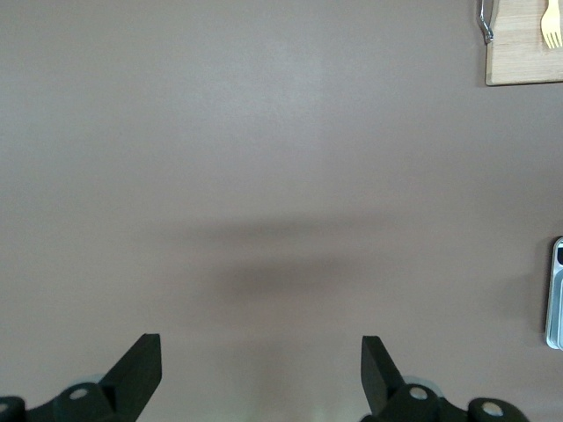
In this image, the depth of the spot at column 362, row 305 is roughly 23 in.
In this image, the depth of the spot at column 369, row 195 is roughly 22 in.
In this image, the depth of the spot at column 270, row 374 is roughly 24 in.
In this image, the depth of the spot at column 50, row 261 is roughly 23 in.
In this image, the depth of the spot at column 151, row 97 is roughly 21 in.
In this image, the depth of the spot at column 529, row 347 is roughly 24 in.
